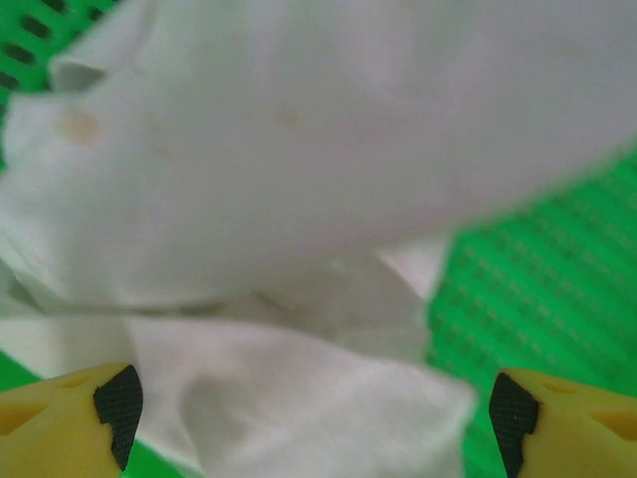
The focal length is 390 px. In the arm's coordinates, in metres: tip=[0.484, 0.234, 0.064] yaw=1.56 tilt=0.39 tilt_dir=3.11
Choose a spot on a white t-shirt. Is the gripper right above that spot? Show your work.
White t-shirt: at (299, 179)
Spot straight below the gripper: (315, 385)
Error right in the image: about -0.004 m
Error up in the image: about 0.049 m
Image right, in the arm's axes = (cos(yaw), sin(yaw)) = (cos(1.56), sin(1.56)) = (0.011, 1.000)
Image up, in the arm's axes = (-sin(yaw), cos(yaw)) = (-1.000, 0.011)
Move = error right * image right + error up * image up = -0.004 * (0.011, 1.000) + 0.049 * (-1.000, 0.011) = (-0.049, -0.003) m
Goal = tip + move = (0.484, 0.234) + (-0.049, -0.003) = (0.435, 0.231) m
Length of the move = sqrt((-0.049)^2 + (-0.003)^2) = 0.049 m
Lined up (within 0.02 m)? 0.049 >= 0.02, so no
